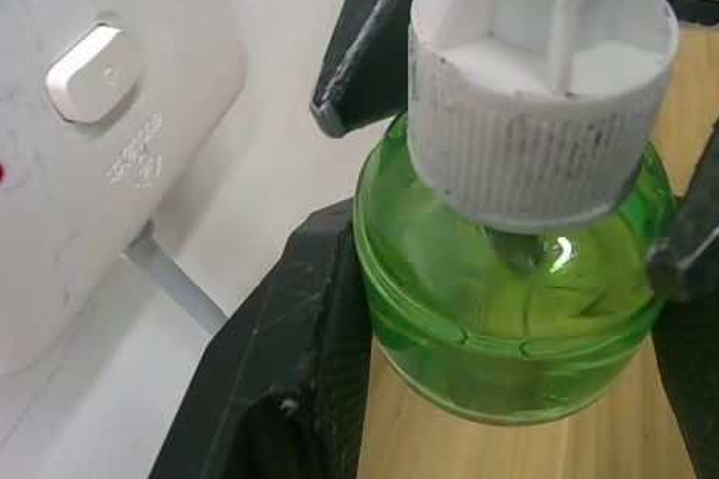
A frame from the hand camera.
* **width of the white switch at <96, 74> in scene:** 13 mm
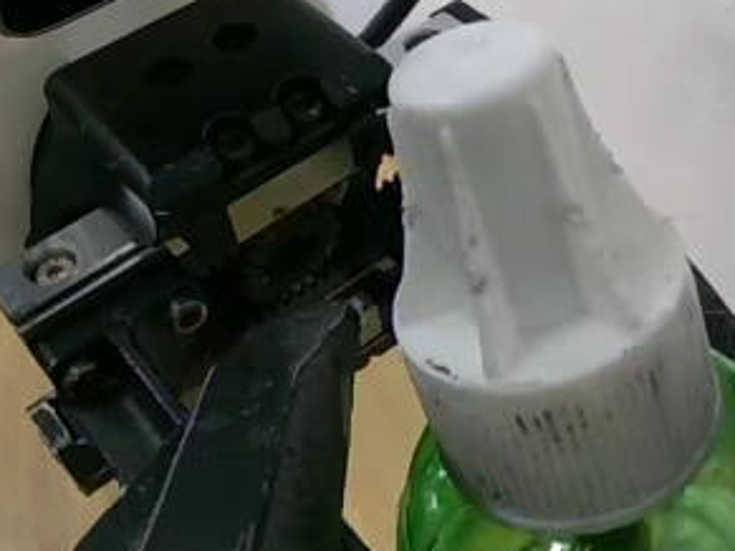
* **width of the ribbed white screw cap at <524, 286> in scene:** 27 mm
